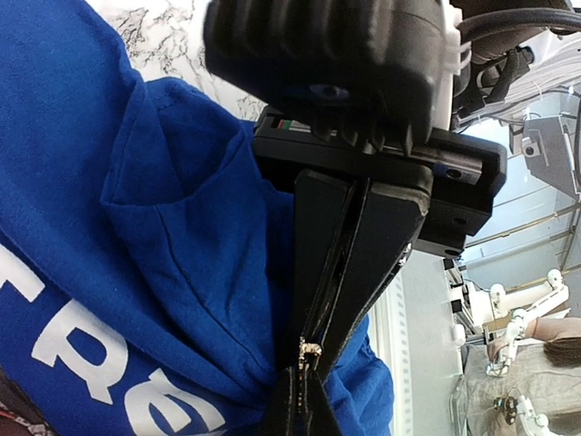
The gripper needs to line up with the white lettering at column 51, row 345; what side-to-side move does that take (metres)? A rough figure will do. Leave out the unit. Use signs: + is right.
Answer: -0.07
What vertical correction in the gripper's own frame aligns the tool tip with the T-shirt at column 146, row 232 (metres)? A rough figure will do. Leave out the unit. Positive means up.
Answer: 0.05
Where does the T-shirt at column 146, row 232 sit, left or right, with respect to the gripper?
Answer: left
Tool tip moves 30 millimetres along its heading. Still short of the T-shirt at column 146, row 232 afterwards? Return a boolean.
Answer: false
